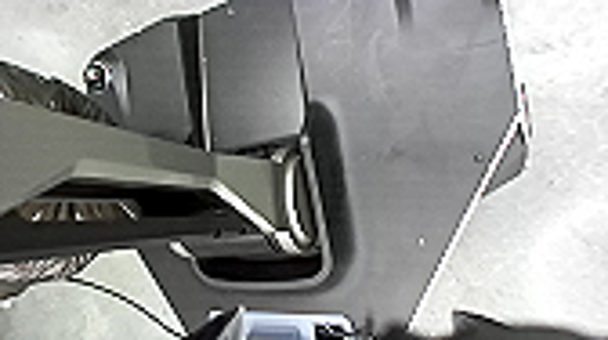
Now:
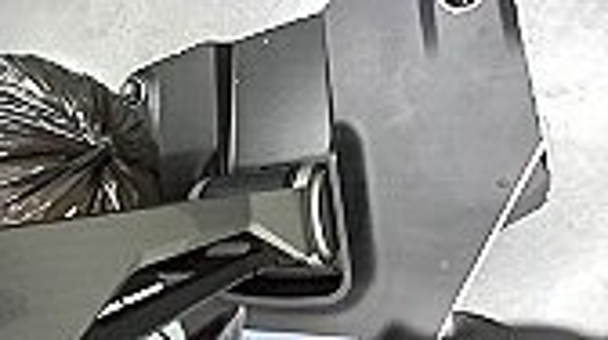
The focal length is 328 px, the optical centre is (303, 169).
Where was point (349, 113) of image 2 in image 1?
[321, 90]
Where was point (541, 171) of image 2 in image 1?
[516, 145]
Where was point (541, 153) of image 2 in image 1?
[515, 128]
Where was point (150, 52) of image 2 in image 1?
[116, 27]
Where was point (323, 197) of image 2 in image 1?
[298, 182]
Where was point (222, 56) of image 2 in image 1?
[187, 31]
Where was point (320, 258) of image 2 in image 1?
[298, 245]
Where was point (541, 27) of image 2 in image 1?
out of view
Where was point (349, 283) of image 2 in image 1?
[330, 265]
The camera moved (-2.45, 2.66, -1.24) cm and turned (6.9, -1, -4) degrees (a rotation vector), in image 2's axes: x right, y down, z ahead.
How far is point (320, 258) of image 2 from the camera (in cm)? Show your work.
Same point in image 1: (298, 245)
Lens distortion: small
Without the rotation = (298, 245) rotated by (-6.9, 1, 4) degrees = (297, 288)
Disparity in y = 288 - 258 = 30 px
Pixels from centre = 288 - 169 = 119 px
Depth = (focal length · move down - pixels from centre · move ahead) / disparity = (328 · 2.66 - 119 · (-1.24)) / 30 = (872.48 - (-147.56)) / 30 = 1020.04 / 30 = 34.0 cm
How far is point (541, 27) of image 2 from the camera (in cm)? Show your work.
Same point in image 1: out of view, so can't triangulate
Estimated depth ≈ 57.9 cm
